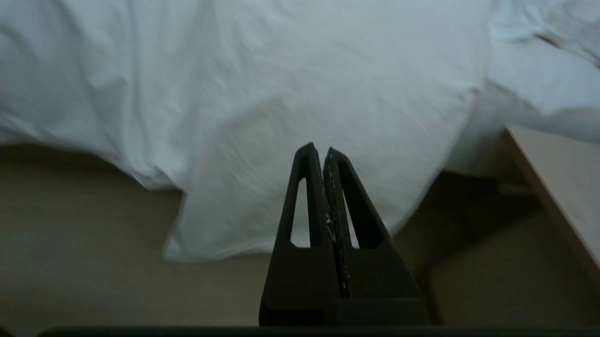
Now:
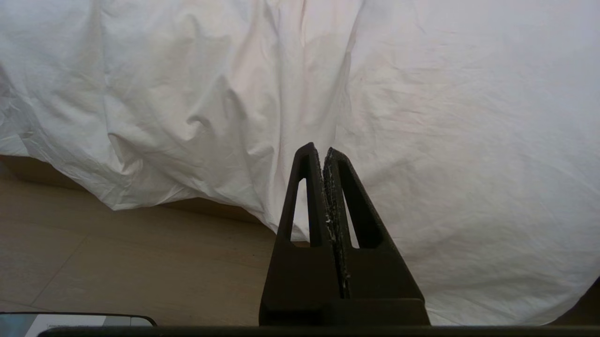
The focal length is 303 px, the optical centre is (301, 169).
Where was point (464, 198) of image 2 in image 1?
[330, 137]
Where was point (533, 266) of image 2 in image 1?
[380, 195]
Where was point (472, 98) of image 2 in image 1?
[341, 38]
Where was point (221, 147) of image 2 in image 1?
[50, 75]
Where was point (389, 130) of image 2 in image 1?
[261, 65]
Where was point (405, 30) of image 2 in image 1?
out of view
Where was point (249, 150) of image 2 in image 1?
[92, 81]
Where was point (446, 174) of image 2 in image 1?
[316, 114]
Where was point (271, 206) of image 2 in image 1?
[128, 151]
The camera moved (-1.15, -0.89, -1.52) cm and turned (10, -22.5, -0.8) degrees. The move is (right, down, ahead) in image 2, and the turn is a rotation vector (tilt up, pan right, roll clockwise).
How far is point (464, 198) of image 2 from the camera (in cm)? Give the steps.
Match in image 1: (330, 137)
Lens distortion: small
Corrected for the turn = (330, 137) rotated by (-10, 22.5, 0.8) degrees = (462, 191)
Parallax in y = 191 - 198 = -7 px, too small to triangulate
Depth by eye ≈ 34.3 cm
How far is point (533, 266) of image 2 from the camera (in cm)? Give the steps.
Match in image 1: (380, 195)
Lens distortion: small
Corrected for the turn = (380, 195) rotated by (-10, 22.5, 0.8) degrees = (536, 265)
Parallax in x = 536 - 533 = 3 px, too small to triangulate
Depth by eye ≈ 35.5 cm
